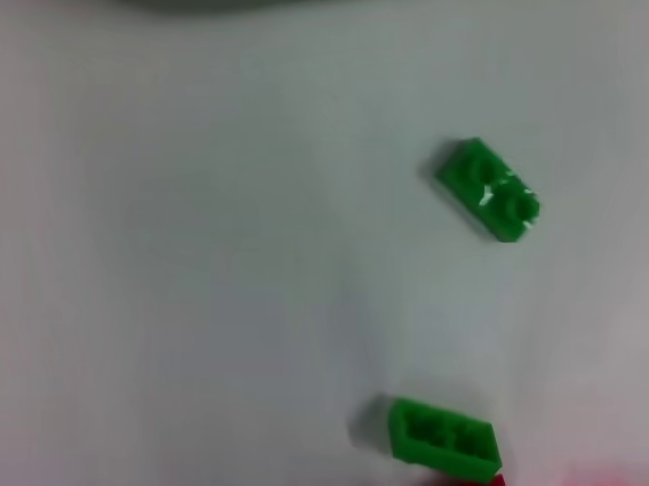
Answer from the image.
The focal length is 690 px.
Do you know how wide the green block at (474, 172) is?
about 17 millimetres
